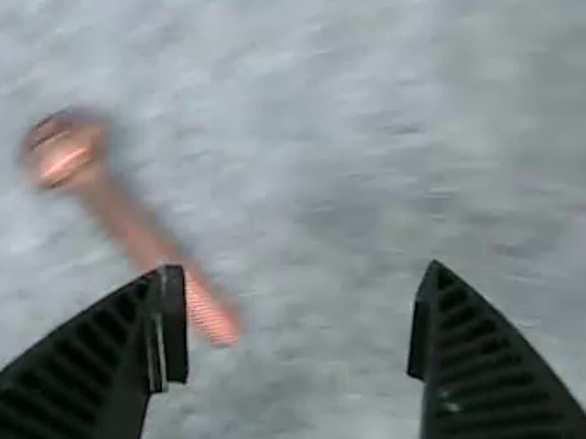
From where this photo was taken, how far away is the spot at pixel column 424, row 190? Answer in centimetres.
20.3

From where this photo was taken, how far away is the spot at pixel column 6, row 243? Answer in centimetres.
18.3

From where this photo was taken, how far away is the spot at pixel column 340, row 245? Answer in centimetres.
20.4

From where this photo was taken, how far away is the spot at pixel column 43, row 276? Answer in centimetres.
18.8

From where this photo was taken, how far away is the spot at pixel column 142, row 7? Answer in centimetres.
16.8

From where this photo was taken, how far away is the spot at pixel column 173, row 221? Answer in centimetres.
19.1

